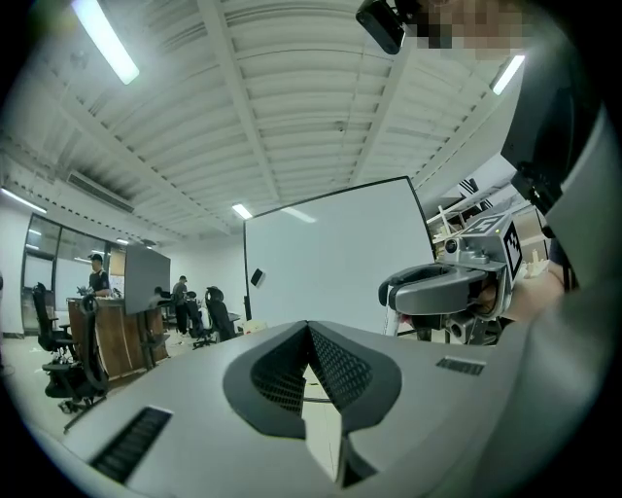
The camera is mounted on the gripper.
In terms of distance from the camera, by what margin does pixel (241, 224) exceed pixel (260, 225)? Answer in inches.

121.3 in.

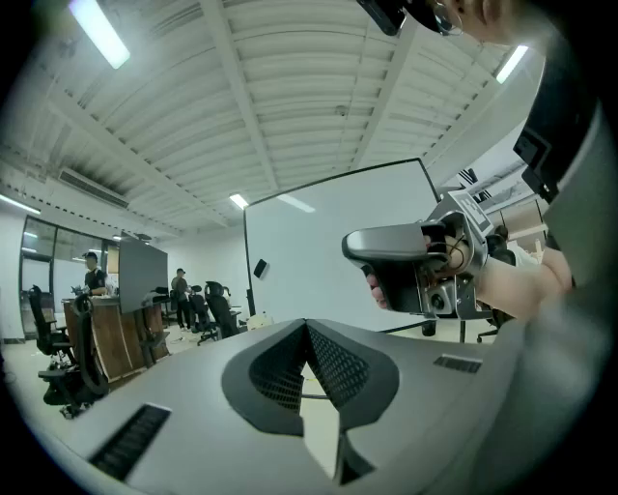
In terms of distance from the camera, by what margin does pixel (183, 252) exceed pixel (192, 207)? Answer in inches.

49.7 in.

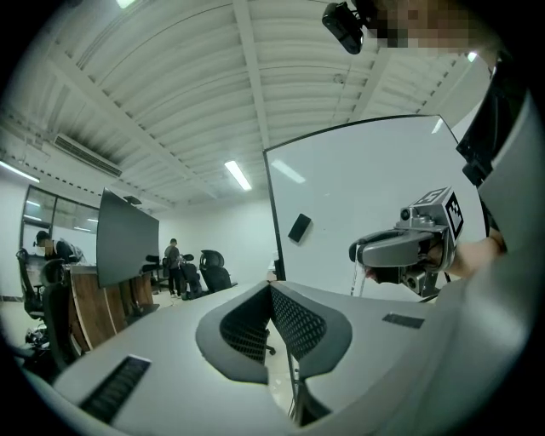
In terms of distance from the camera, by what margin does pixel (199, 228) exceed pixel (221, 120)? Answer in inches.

84.7 in.

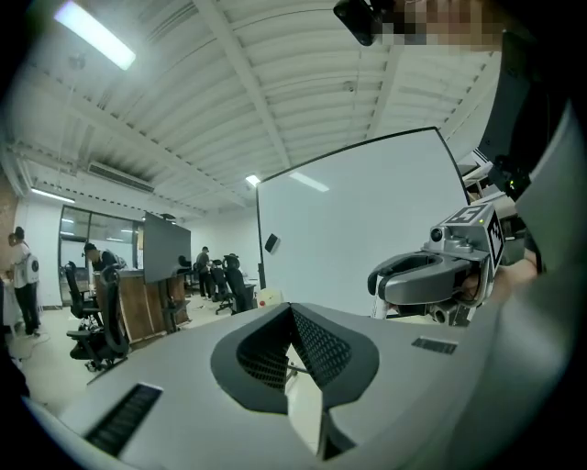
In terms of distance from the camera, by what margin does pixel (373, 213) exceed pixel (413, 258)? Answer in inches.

18.3 in.

